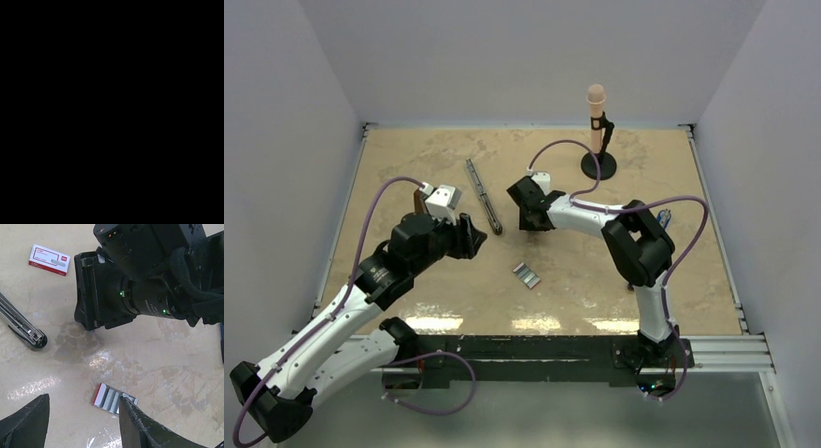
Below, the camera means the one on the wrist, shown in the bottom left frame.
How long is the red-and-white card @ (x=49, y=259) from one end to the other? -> about 0.067 metres
